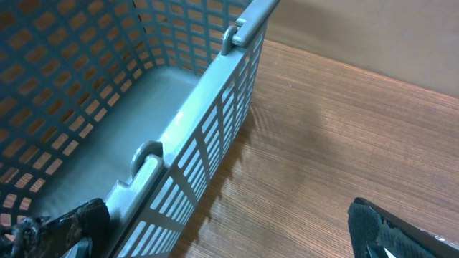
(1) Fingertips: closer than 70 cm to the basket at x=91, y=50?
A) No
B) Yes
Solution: B
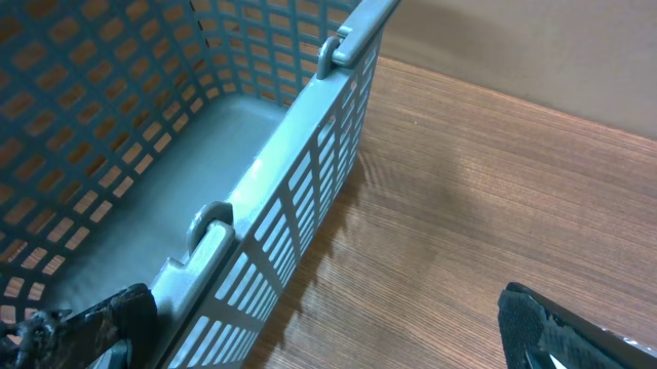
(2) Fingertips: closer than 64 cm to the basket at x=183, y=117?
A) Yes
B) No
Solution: A
